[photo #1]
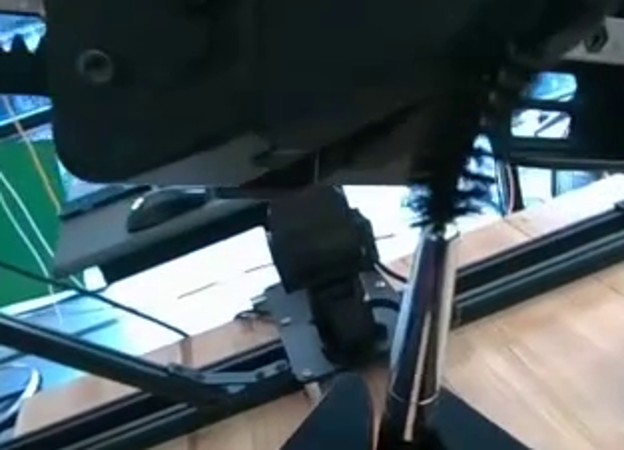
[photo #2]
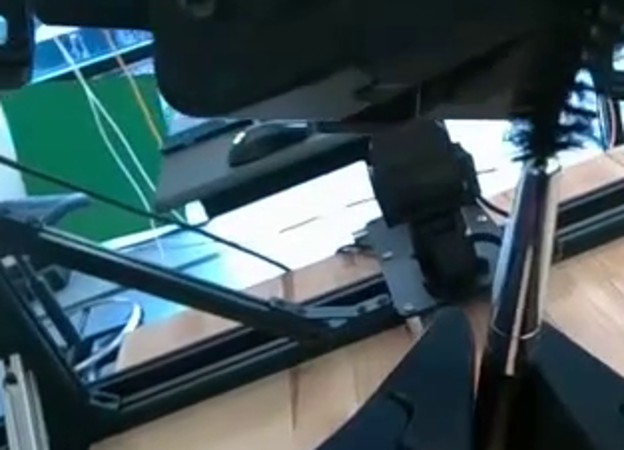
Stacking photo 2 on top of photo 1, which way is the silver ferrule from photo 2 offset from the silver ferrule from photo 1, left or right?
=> Right.
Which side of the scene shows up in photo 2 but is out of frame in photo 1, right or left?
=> Left.
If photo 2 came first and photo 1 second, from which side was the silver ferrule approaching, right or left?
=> Right.
